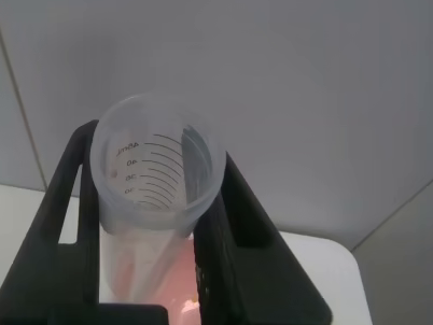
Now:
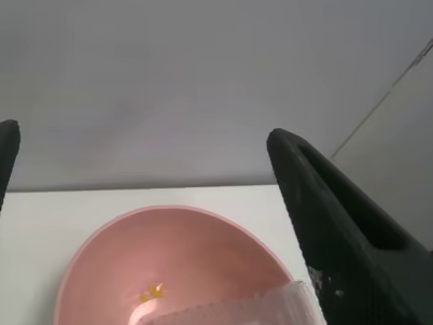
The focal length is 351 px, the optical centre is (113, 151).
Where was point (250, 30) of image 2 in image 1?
[299, 130]
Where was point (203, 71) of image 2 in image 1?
[262, 150]
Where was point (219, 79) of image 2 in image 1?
[274, 156]
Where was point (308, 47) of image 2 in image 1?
[346, 146]
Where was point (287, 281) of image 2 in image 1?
hidden
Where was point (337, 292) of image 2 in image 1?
on the gripper
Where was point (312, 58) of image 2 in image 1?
[351, 153]
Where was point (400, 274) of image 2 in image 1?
on the gripper
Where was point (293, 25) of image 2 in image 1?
[333, 131]
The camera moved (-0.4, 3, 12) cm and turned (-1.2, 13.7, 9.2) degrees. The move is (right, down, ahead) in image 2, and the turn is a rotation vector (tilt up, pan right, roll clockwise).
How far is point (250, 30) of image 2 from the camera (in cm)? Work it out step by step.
In image 1: (299, 130)
Lens distortion: small
Corrected for the turn = (299, 130) rotated by (1.2, -13.7, -9.2) degrees = (197, 104)
Parallax in y = 104 − 30 = 74 px
Pixels from centre = 104 − 151 = -47 px
Depth = (focal length × move down − pixels from centre × move ahead) ÷ parallax = (351 × 3 − (-47) × 12) ÷ 74 = (1053 − (-564)) ÷ 74 = 1617 ÷ 74 = 21.9 cm
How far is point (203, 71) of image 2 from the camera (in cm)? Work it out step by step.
In image 1: (262, 150)
Lens distortion: small
Corrected for the turn = (262, 150) rotated by (1.2, -13.7, -9.2) degrees = (168, 127)
Parallax in y = 127 − 71 = 56 px
Pixels from centre = 127 − 151 = -24 px
Depth = (focal length × move down − pixels from centre × move ahead) ÷ parallax = (351 × 3 − (-24) × 12) ÷ 56 = (1053 − (-288)) ÷ 56 = 1341 ÷ 56 = 23.9 cm
